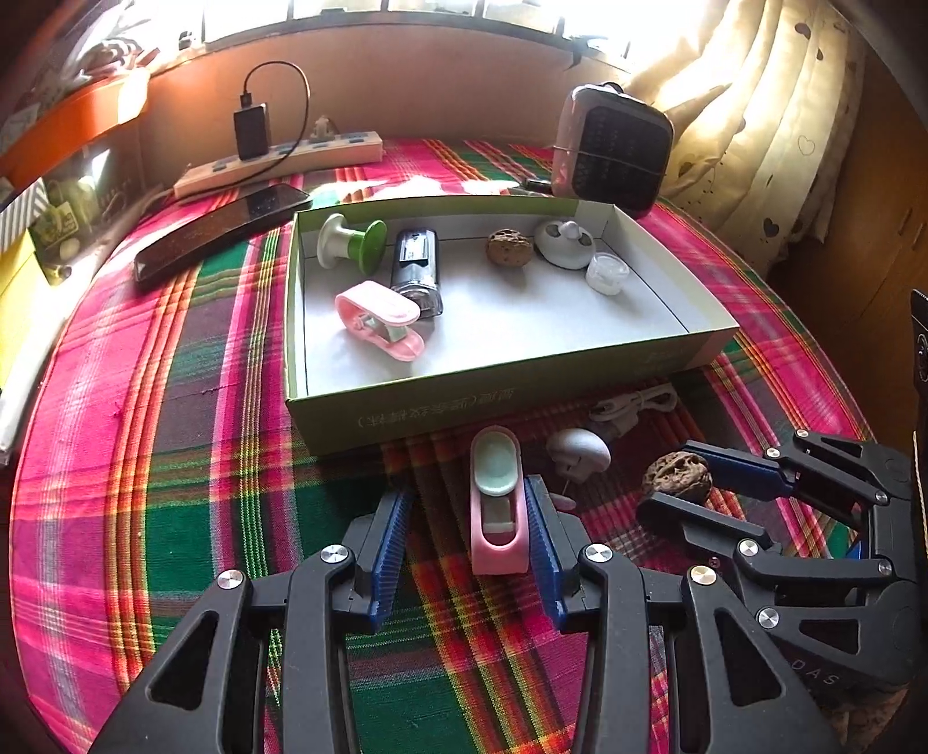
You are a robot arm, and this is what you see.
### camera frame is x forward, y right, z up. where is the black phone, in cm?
(22.9, -15.7, 15.0)

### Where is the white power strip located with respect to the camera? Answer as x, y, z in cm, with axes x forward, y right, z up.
(31.7, -11.6, 27.4)

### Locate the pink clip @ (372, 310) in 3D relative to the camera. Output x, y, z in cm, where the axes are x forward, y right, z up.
(14.5, -3.9, 3.6)

